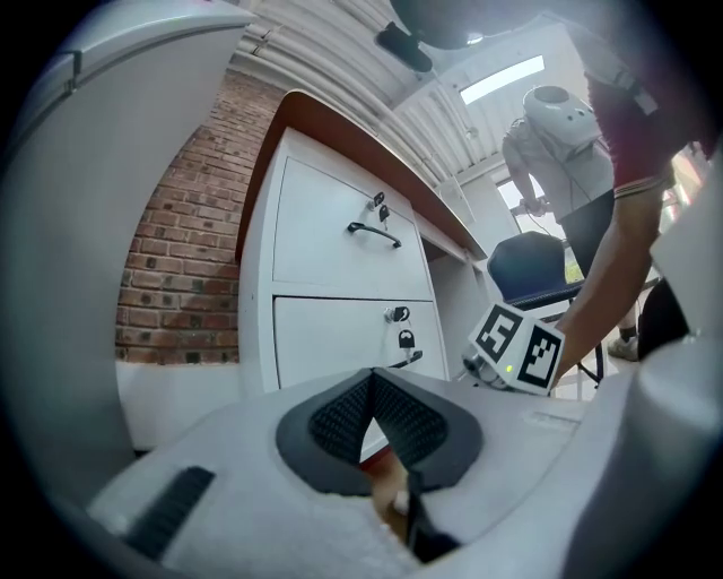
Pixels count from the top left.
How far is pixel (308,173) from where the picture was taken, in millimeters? 205 millimeters.
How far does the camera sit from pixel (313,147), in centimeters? 22.5 centimeters.
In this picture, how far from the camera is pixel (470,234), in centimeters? 63.4 centimeters.
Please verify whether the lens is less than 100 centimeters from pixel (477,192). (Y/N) N.
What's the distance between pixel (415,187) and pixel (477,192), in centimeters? 314.0 centimeters.
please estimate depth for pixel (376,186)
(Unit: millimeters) 321 millimeters.
